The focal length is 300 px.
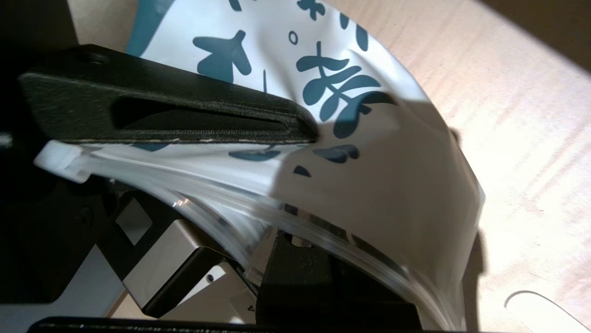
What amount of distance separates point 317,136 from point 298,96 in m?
0.015

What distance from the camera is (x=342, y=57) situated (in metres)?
0.102

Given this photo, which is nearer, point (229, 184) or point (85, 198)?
point (229, 184)

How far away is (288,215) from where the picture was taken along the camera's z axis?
0.075 m

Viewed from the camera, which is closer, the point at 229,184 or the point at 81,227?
the point at 229,184

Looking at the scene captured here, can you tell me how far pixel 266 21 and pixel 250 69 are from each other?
0.056 ft

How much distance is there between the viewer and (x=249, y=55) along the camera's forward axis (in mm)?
93

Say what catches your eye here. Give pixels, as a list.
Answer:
- printed bag (393, 185)

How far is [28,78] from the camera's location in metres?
0.067

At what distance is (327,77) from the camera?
0.098m

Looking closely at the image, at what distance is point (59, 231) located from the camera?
3.73 inches

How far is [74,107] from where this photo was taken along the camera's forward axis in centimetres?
7.1

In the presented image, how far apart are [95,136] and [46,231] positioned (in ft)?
0.133

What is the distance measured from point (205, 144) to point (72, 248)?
0.066 m

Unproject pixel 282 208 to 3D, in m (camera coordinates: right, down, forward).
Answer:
(-0.004, 0.011, 0.073)

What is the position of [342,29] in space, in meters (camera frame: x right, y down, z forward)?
(0.016, -0.047, 0.105)

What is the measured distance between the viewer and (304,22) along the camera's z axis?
101 millimetres
